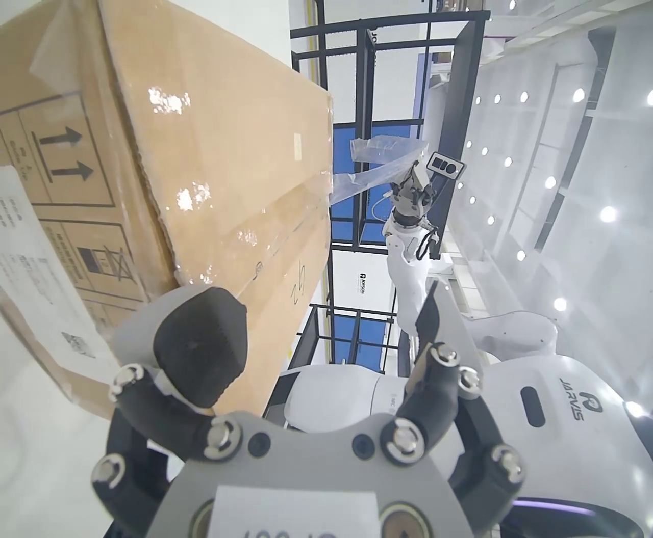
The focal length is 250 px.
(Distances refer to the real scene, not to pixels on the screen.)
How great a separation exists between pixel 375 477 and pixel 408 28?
3.267 metres

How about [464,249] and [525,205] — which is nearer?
[525,205]

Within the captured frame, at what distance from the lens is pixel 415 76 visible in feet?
7.532

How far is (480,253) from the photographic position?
4661 mm

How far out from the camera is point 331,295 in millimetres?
3855

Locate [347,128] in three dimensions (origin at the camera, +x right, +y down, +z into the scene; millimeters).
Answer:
(400, -1624, 2694)

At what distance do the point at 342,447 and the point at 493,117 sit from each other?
21.814ft

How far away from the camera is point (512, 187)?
13.992 feet

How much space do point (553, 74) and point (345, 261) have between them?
180.78 inches

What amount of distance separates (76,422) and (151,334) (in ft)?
0.786

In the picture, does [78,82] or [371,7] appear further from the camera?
[371,7]

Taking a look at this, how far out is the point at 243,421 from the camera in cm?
6.1

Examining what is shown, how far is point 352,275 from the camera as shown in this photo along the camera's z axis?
3.617 meters

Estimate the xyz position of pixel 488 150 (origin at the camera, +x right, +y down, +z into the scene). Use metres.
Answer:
(3.602, -2.505, 4.770)

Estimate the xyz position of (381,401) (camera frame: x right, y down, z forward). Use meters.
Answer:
(0.139, 0.256, 0.480)

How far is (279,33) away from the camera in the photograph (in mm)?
469

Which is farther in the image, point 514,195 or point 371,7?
point 514,195

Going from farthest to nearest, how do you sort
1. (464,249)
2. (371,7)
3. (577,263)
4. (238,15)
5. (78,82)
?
(464,249) > (577,263) > (371,7) > (238,15) > (78,82)

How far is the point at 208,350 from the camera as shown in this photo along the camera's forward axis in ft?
0.287

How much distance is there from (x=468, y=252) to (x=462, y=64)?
15.954 ft

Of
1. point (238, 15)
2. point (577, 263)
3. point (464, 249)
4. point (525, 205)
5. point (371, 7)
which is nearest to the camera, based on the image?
point (238, 15)

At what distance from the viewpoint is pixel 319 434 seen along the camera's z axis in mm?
59

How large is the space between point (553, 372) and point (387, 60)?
9.744 ft
